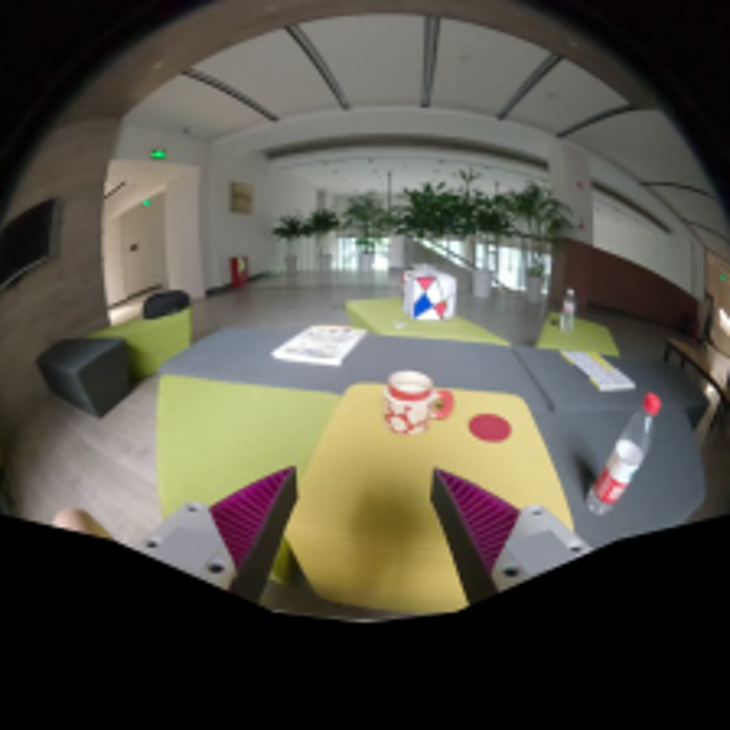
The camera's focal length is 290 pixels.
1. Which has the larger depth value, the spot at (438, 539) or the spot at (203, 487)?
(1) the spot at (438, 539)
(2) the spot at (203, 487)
(2)
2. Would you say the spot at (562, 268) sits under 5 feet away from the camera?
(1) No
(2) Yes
(1)
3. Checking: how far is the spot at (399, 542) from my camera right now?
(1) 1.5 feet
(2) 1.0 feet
(2)
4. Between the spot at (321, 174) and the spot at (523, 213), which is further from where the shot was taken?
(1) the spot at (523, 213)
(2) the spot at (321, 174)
(2)
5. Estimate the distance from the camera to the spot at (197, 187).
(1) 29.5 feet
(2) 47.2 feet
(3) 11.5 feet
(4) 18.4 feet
(3)
